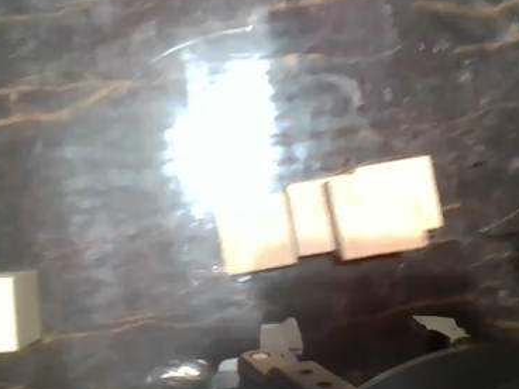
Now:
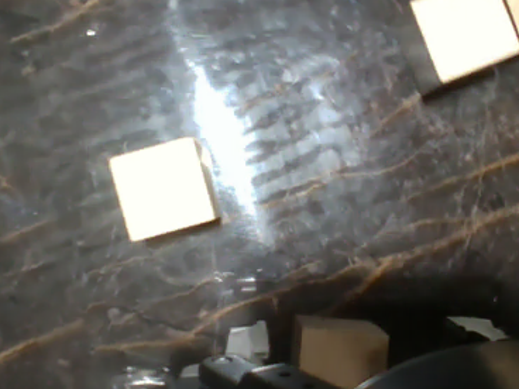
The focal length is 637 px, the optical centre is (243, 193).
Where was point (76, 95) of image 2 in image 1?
out of view
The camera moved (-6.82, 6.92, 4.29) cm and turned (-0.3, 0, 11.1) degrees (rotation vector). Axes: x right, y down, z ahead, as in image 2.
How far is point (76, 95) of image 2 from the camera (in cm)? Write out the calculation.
Same point in image 1: out of view, so can't triangulate
Estimated depth ≈ 24.9 cm
